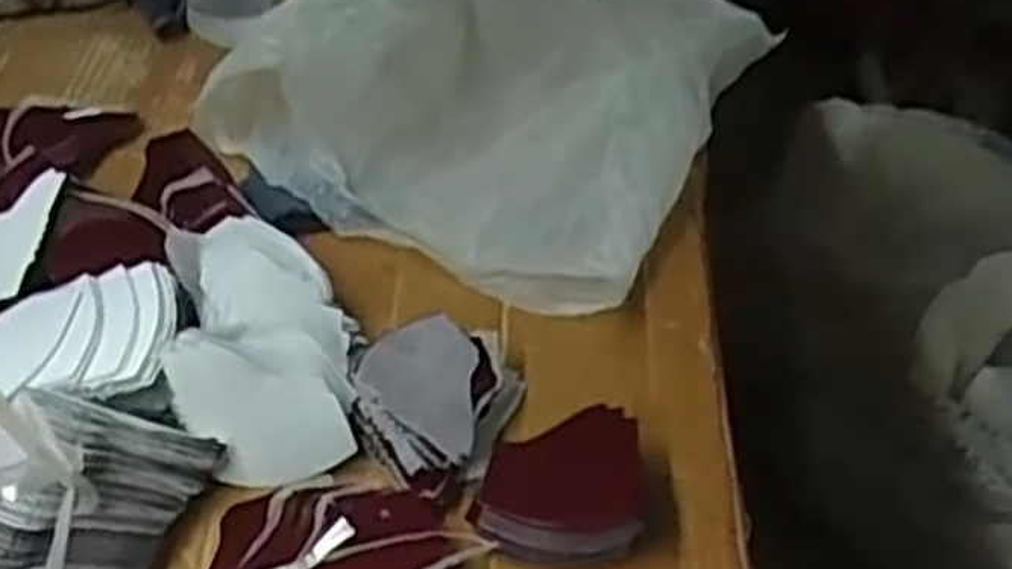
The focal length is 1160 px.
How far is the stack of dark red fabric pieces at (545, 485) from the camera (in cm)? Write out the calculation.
Opposite edges: (468, 514), (644, 513)
Actual size ≈ 9.6 cm
Size in the image = sqrt((644 - 468)^2 + (514 - 513)^2) = 176 px
Distance = focal length * actual size / size in the image = 1160 * 9.6 / 176 = 63.3 cm
